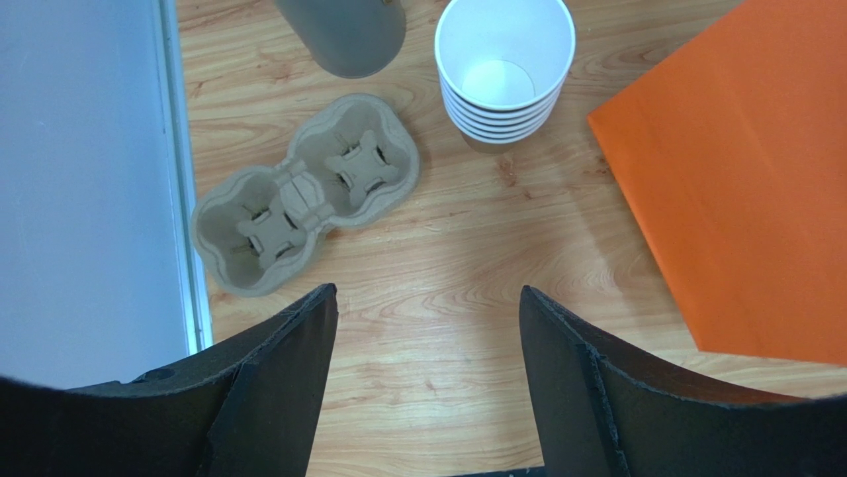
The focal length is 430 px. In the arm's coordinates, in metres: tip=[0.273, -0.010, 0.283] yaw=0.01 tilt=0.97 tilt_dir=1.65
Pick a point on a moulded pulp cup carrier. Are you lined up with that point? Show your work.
Moulded pulp cup carrier: at (298, 193)
Spot straight below the gripper: (457, 286)
Offset right in the picture ≈ -0.135 m
Offset up in the picture ≈ 0.079 m
Picture right, in the arm's axes = (cos(yaw), sin(yaw)) = (cos(0.01), sin(0.01)) = (1.000, 0.010)
Picture up, in the arm's axes = (-sin(yaw), cos(yaw)) = (-0.010, 1.000)
Move = offset right × picture right + offset up × picture up = -0.135 × (1.000, 0.010) + 0.079 × (-0.010, 1.000) = (-0.136, 0.078) m
Target = tip + move = (0.273, -0.010) + (-0.136, 0.078) = (0.137, 0.068) m
Distance to move = √((-0.136)² + 0.078²) = 0.157 m
Lined up (within 0.02 m)? 0.157 ≥ 0.02, so no
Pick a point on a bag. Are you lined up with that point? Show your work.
Bag: at (736, 179)
Spot straight below the gripper: (457, 286)
Offset right in the picture ≈ 0.169 m
Offset up in the picture ≈ 0.065 m
Picture right, in the arm's axes = (cos(yaw), sin(yaw)) = (cos(0.01), sin(0.01)) = (1.000, 0.010)
Picture up, in the arm's axes = (-sin(yaw), cos(yaw)) = (-0.010, 1.000)
Move = offset right × picture right + offset up × picture up = 0.169 × (1.000, 0.010) + 0.065 × (-0.010, 1.000) = (0.168, 0.067) m
Target = tip + move = (0.273, -0.010) + (0.168, 0.067) = (0.441, 0.057) m
Distance to move = √(0.168² + 0.067²) = 0.181 m
Lined up (within 0.02 m)? 0.181 ≥ 0.02, so no
